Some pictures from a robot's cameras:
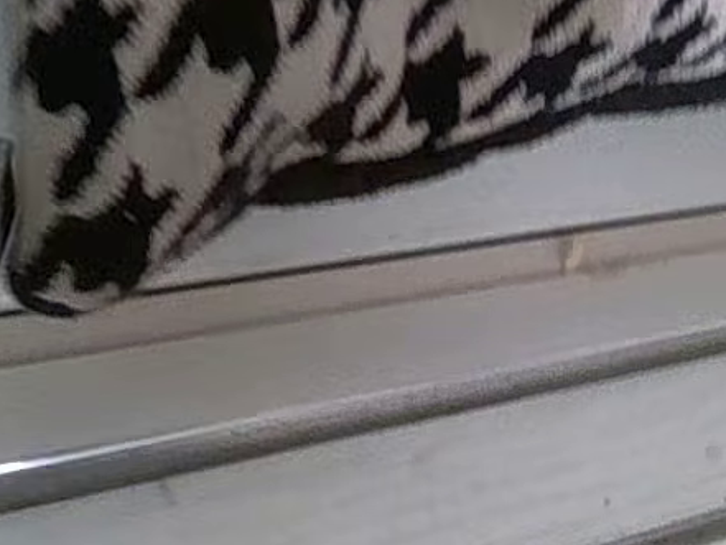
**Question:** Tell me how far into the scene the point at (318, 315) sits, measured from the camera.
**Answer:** About 21.9cm

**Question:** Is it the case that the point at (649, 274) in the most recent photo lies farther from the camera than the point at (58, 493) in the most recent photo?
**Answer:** Yes

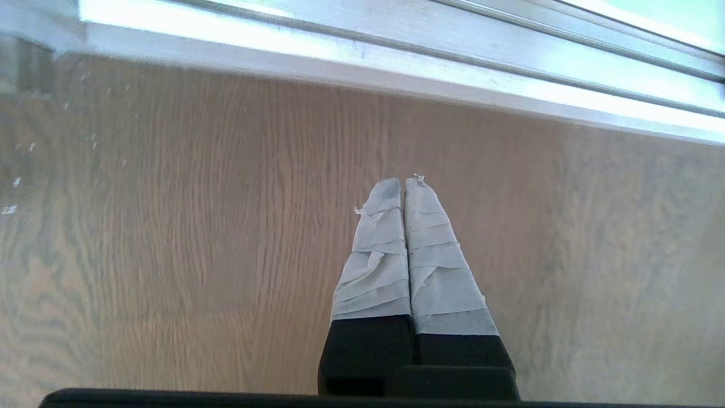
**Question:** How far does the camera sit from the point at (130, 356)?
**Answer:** About 32.8cm

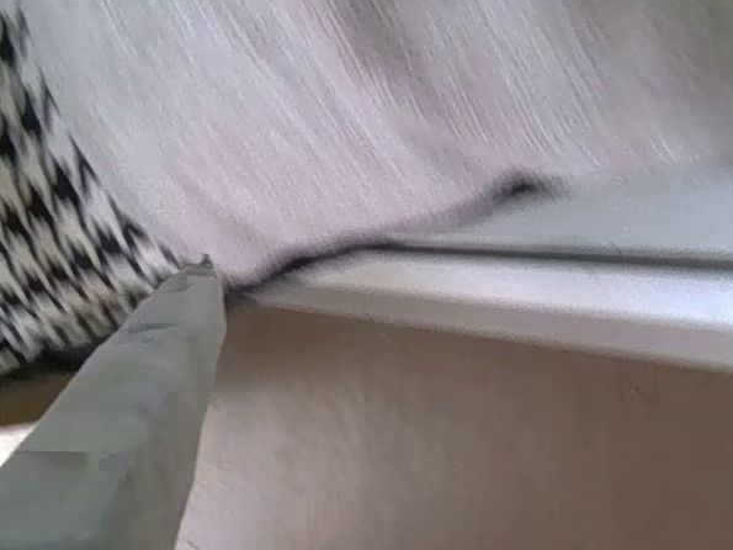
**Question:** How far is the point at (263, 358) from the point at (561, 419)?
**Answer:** About 23.1cm

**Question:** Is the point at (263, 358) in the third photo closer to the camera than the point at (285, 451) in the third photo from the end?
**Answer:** No

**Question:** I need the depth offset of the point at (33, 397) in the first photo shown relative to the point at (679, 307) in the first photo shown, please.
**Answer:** About -6.8cm

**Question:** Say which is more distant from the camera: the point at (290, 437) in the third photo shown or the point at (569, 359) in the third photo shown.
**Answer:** The point at (290, 437) in the third photo shown

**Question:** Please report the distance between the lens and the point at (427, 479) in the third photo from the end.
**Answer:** About 22.5cm

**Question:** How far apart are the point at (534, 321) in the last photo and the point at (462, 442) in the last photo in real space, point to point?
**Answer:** About 12.5cm

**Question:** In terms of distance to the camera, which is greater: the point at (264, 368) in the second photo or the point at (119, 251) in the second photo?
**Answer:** The point at (264, 368) in the second photo

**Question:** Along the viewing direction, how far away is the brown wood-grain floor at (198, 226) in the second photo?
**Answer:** About 32.8cm

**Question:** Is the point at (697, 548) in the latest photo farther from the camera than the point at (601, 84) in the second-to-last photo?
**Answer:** No

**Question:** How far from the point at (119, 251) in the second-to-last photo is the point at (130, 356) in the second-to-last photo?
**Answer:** About 9.9cm

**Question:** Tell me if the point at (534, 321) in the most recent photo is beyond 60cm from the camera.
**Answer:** No

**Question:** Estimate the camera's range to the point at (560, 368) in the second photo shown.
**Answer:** About 60.6cm

